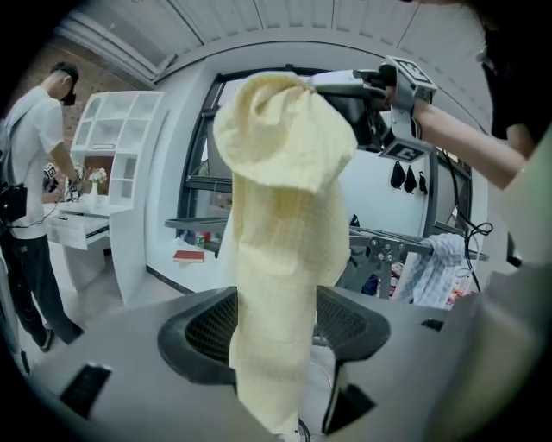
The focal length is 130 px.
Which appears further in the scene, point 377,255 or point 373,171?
point 373,171

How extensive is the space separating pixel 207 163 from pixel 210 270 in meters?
1.234

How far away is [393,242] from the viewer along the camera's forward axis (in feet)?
0.729

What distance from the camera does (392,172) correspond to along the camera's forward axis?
949 millimetres

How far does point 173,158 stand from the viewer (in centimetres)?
102.0

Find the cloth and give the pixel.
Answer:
[284, 216]

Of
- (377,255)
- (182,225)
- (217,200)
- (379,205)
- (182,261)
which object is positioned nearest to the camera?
(377,255)

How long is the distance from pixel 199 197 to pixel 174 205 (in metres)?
0.327

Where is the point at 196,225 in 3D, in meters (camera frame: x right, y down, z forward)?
(-0.219, 0.009, 0.321)

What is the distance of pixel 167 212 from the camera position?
1.104 meters

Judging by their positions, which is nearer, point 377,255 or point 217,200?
point 377,255

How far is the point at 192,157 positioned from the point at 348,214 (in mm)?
1678

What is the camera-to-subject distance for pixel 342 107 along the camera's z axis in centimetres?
13.6

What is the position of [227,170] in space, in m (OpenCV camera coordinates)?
(-0.540, -0.562, 1.310)

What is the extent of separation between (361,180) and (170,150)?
180.9cm

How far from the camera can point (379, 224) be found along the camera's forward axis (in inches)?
40.11

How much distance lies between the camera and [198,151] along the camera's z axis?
1.246 metres

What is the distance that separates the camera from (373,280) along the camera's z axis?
92.2cm
